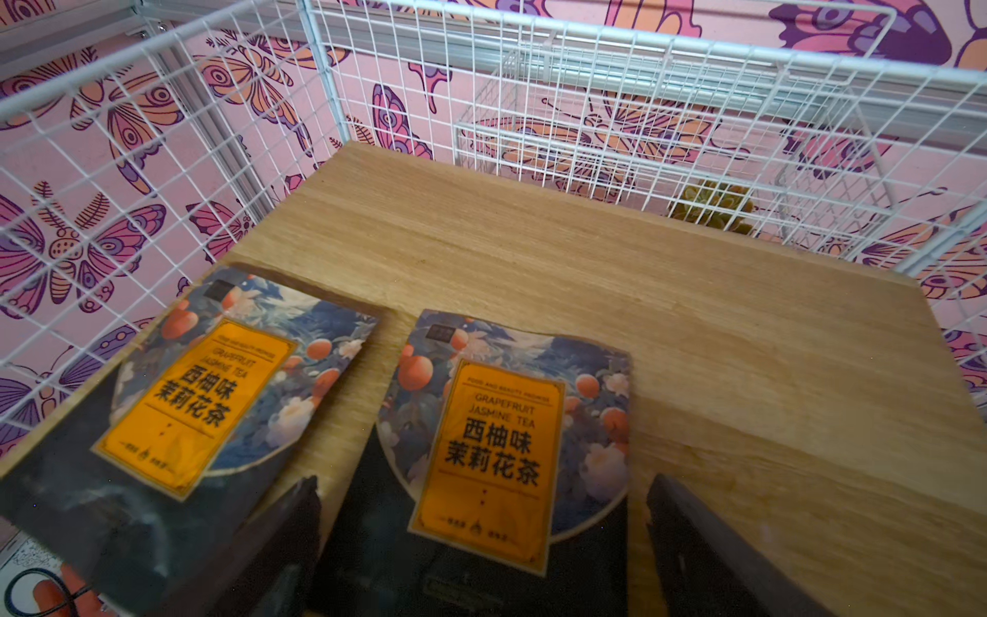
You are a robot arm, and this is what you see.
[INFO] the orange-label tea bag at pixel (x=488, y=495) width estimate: 37 millimetres
